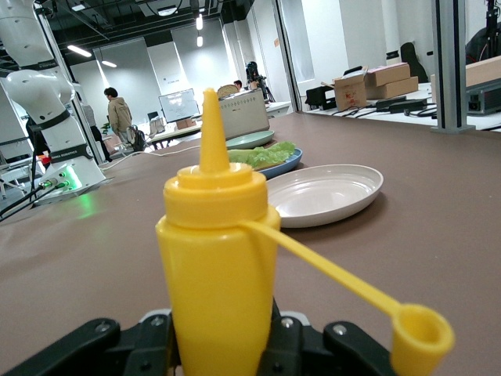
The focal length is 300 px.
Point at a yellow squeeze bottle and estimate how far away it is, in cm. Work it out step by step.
Position in the image: (218, 262)
Endpoints: (156, 228), (272, 239)
Size in pixels = sqrt((272 - 156)^2 + (239 - 228)^2) = 117 px
Actual size: about 3.7 cm
Distance from the camera = focal length * actual size / size in pixels = 300 * 3.7 / 117 = 9.5 cm
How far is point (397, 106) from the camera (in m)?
1.029
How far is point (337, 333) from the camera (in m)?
0.107
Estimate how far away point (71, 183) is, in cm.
99.3
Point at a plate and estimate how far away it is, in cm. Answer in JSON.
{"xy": [314, 196], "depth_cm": 46.1}
